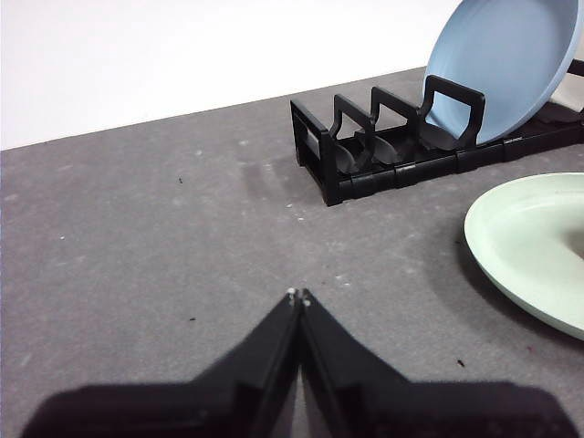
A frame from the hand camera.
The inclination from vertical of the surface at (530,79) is 27°.
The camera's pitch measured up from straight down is 58°.
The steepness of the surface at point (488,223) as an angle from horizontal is 44°.
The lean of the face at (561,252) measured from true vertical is 89°.
